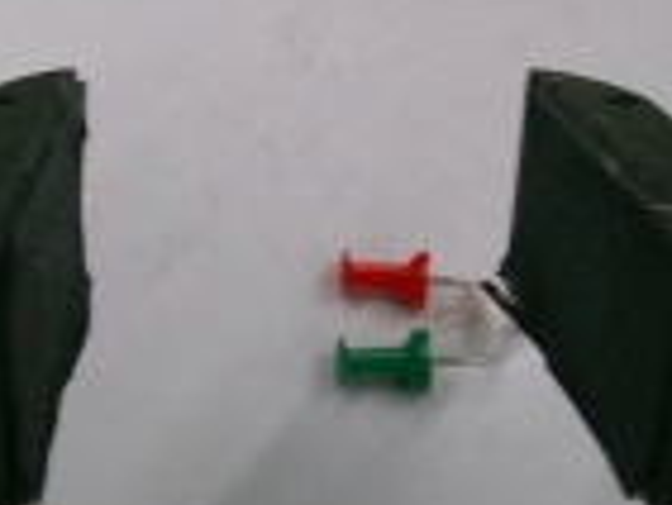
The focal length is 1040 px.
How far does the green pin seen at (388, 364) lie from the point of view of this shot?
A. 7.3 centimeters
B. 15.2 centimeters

B. 15.2 centimeters

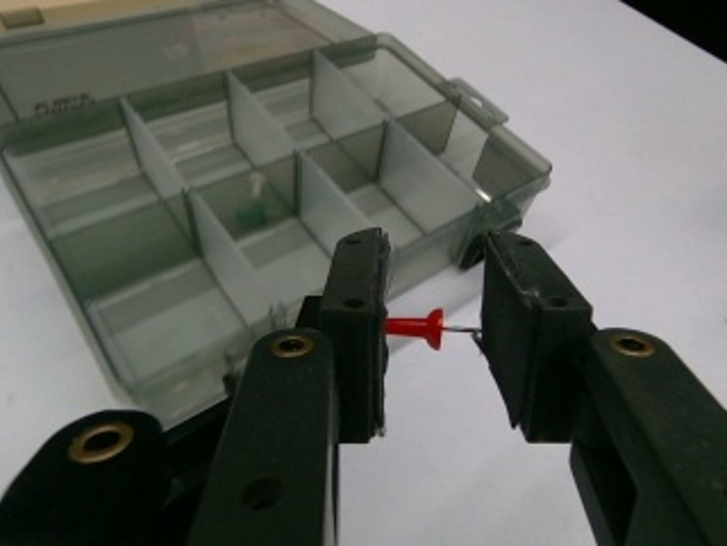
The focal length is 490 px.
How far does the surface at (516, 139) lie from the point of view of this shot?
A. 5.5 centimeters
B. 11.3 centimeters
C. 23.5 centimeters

C. 23.5 centimeters

